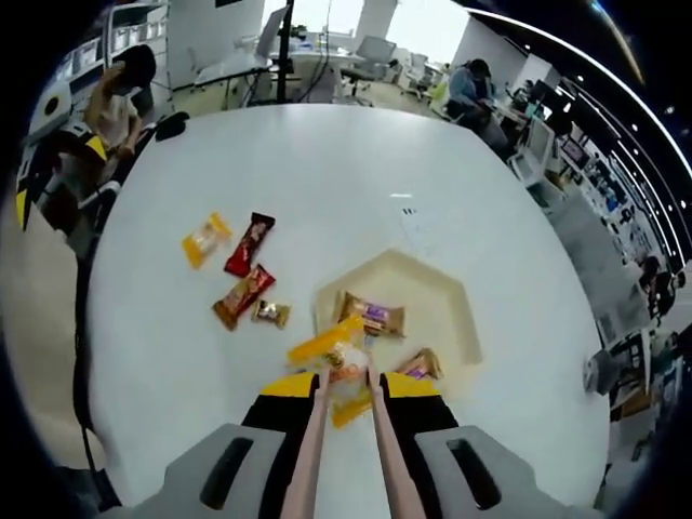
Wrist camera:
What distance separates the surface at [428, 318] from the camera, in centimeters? I'd estimate 28.1 cm.
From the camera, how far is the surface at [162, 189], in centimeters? The surface at [162, 189] sits about 30.8 cm away.
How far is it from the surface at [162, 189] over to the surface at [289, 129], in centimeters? Straight line: 31.8 cm.
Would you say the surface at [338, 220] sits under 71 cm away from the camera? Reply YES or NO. YES
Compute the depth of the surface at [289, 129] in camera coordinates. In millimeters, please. Roughly 461 mm from the viewpoint.
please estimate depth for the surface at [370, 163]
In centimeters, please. It's about 43.7 cm away.
